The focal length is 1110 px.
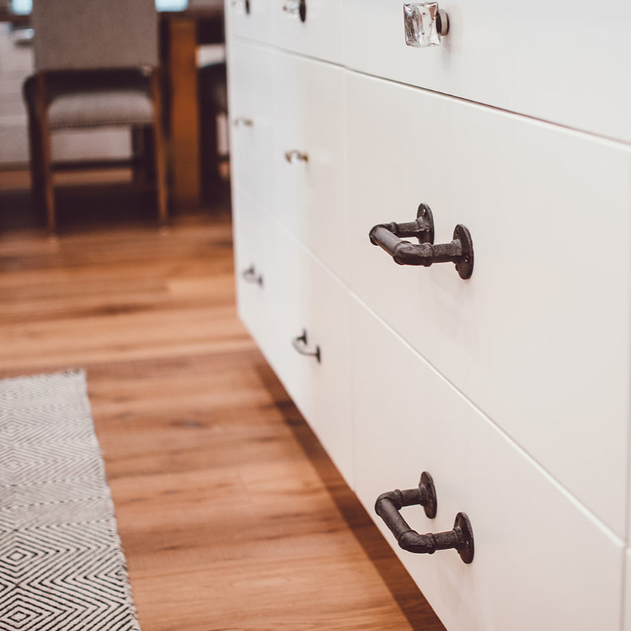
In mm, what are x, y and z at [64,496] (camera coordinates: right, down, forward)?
(-365, 264, 1652)

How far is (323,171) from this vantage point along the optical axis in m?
1.38

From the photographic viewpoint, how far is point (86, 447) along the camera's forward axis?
6.02 feet

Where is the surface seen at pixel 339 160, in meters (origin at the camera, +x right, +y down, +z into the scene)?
(0.03, -0.18, 1.29)

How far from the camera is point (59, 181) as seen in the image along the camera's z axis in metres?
4.60

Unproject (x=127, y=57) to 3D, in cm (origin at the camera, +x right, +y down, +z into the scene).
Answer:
(-59, -81, 349)

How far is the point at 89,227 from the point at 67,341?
1276 millimetres

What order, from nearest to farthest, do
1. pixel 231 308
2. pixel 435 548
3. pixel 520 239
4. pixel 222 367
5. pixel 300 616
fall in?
pixel 520 239 < pixel 435 548 < pixel 300 616 < pixel 222 367 < pixel 231 308

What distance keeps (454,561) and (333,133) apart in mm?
550

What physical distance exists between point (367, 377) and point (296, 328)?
0.41 metres

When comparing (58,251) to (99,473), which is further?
(58,251)

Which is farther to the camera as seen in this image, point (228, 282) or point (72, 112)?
point (72, 112)

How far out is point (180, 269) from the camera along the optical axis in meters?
3.04

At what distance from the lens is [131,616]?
51.5 inches

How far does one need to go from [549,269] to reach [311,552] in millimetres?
818

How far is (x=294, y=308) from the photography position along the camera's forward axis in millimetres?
1654

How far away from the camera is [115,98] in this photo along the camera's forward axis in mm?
3468

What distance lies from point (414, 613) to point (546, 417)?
1.97 feet

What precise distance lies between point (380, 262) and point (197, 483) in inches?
26.1

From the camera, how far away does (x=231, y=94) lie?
2.10 m

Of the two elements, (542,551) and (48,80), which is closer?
(542,551)

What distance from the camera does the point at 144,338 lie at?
2428 millimetres

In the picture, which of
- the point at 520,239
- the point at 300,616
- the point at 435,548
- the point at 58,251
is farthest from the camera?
the point at 58,251
